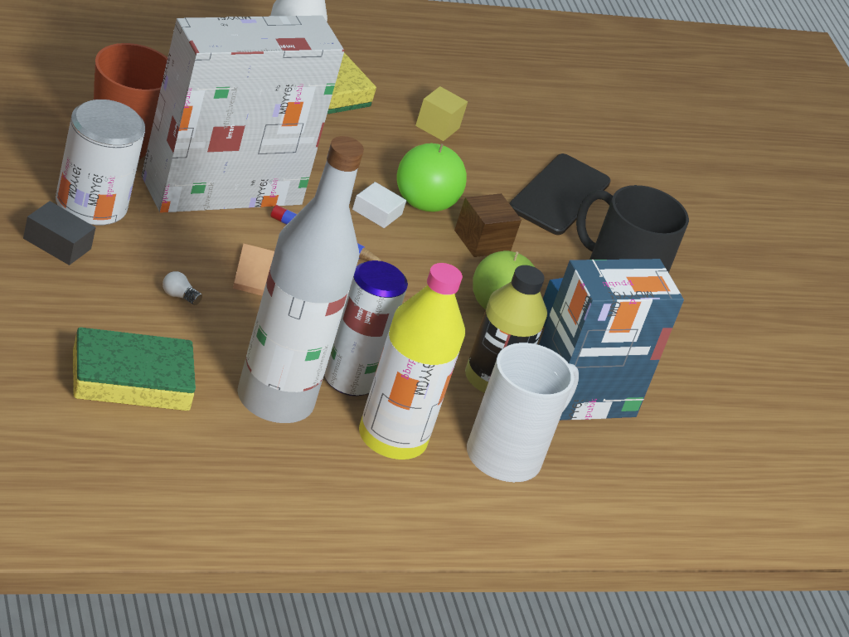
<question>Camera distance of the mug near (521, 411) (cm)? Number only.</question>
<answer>234</answer>
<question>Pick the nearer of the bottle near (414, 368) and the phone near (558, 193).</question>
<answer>bottle</answer>
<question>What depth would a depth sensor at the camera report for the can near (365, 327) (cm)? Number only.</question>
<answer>238</answer>
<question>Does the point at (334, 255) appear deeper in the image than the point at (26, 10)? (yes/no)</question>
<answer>No.</answer>
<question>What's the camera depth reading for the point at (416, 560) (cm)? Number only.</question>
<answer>228</answer>
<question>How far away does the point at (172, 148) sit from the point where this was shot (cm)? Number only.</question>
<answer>254</answer>
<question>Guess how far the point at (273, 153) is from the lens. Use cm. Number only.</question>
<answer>259</answer>
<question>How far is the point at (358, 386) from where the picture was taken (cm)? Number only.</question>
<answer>242</answer>
